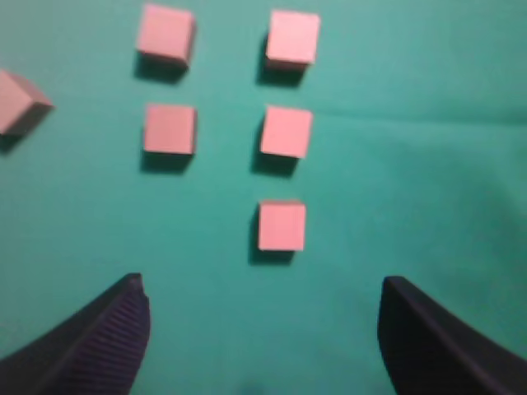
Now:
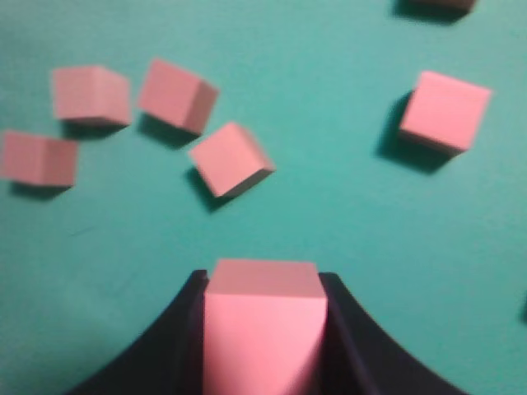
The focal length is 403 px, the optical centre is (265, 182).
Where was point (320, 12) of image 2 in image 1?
out of view
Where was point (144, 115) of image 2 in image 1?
out of view
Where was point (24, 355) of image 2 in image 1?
out of view
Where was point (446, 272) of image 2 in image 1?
[203, 141]
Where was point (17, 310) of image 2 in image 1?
out of view
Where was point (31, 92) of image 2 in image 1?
out of view
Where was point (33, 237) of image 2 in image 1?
out of view
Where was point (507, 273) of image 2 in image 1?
[241, 130]
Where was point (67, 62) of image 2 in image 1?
out of view
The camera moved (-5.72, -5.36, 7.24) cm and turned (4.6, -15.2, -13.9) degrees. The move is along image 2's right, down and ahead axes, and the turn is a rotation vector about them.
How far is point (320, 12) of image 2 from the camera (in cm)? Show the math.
In image 1: out of view, so can't triangulate
Depth ≈ 22.5 cm
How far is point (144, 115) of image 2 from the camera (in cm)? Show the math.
In image 1: out of view, so can't triangulate
Depth ≈ 25.1 cm
